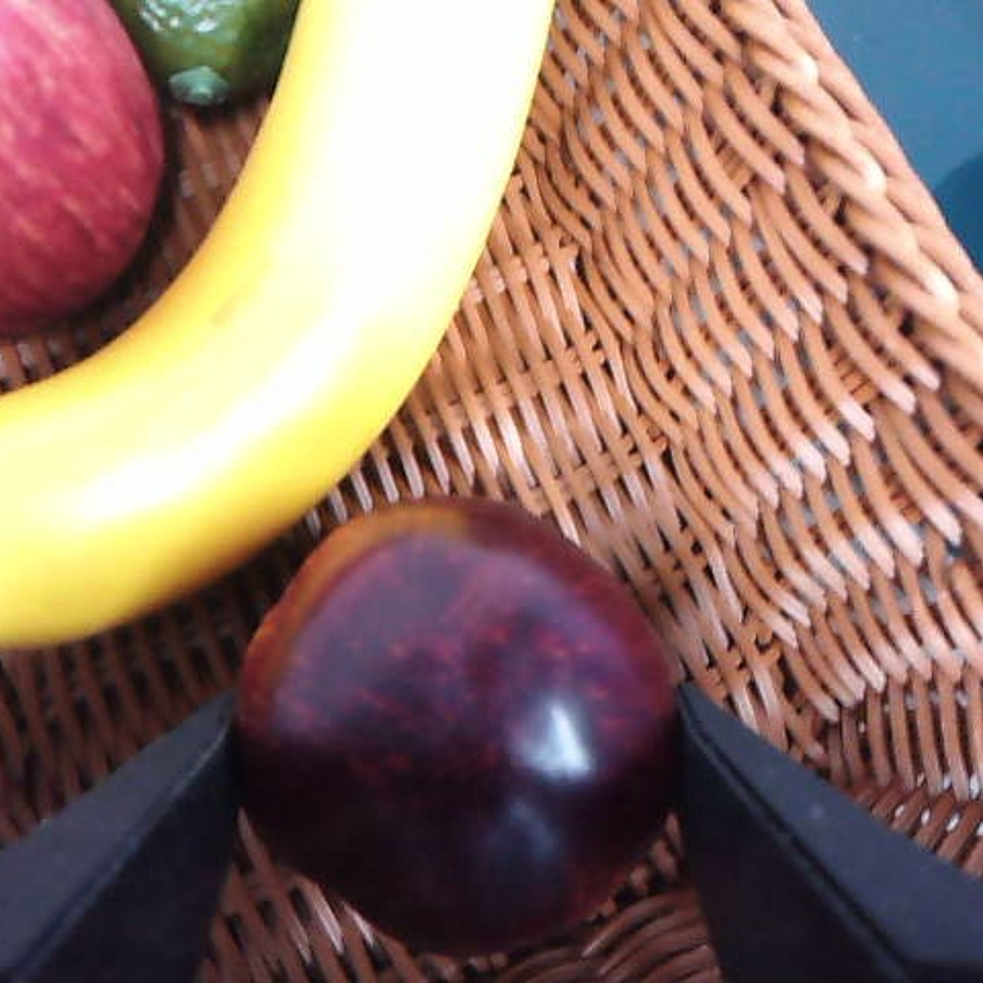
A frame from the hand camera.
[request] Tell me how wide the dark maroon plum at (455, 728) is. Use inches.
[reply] 2.1 in.
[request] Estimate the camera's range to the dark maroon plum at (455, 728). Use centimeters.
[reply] 10.4 cm.
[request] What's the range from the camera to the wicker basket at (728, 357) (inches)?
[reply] 6.5 in.
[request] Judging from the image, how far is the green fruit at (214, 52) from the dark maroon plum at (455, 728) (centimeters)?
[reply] 13.1 cm.
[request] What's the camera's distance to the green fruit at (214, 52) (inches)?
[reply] 6.6 in.
